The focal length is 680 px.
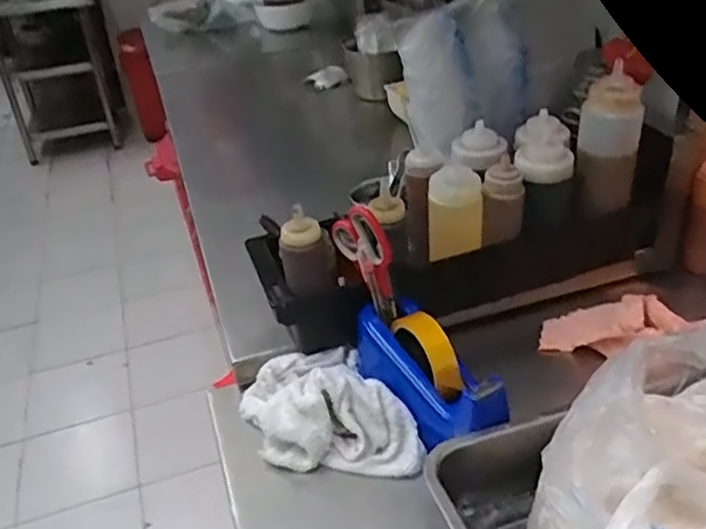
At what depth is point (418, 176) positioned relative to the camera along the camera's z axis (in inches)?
31.73

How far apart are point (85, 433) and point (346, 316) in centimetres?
157.6

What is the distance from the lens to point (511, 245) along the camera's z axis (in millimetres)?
816

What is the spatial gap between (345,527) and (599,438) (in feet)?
0.954

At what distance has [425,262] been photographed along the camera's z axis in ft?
2.602

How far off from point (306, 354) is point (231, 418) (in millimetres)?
110

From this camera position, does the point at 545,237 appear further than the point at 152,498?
No

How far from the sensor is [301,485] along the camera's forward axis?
0.670m

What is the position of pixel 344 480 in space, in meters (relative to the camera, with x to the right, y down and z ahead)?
(-0.009, 0.214, 0.673)

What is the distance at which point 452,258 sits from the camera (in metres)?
0.797

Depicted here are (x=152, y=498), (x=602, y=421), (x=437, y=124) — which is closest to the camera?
(x=602, y=421)

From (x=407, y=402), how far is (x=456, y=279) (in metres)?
0.180

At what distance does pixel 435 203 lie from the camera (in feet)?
2.571

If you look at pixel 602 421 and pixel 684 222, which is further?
pixel 684 222

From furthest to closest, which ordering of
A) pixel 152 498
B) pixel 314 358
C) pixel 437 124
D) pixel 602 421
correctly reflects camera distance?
pixel 152 498 > pixel 437 124 > pixel 314 358 > pixel 602 421

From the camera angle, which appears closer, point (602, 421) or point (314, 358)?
point (602, 421)

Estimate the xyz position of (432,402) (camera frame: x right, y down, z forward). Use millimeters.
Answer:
(80, 138, 678)

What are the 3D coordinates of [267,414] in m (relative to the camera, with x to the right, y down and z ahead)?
(-0.089, 0.155, 0.702)

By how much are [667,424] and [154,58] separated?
2635 millimetres

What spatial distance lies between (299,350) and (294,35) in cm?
184.1

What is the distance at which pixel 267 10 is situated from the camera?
2343 mm

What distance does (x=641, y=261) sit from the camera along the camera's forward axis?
0.906m

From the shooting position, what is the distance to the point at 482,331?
2.798ft
